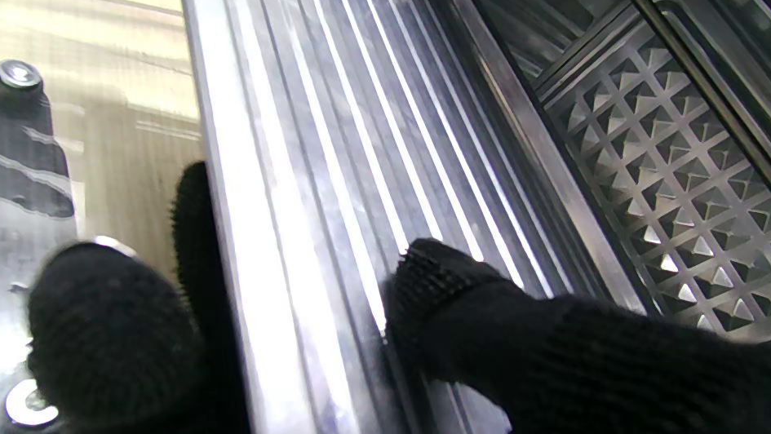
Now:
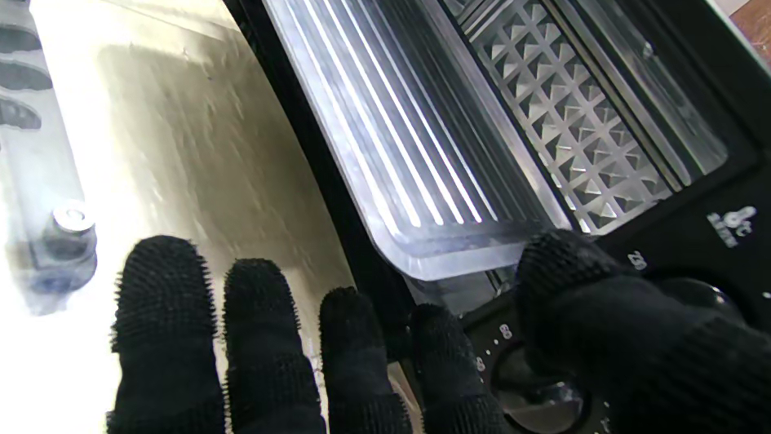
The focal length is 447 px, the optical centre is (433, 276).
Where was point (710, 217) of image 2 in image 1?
moved
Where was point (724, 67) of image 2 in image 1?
moved
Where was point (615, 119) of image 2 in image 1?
[762, 194]
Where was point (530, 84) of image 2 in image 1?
[642, 143]
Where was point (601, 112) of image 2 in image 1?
[739, 185]
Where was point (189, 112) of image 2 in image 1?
hidden
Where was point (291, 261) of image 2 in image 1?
hidden
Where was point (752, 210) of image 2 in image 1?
out of view
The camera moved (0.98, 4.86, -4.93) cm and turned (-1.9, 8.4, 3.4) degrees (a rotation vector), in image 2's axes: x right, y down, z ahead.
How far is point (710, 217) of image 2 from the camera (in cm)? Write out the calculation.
Same point in image 1: it moved, so can't triangulate
Estimated depth ≈ 13.5 cm
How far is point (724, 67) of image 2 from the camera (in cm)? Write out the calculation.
Same point in image 1: it moved, so can't triangulate
Estimated depth ≈ 13.3 cm
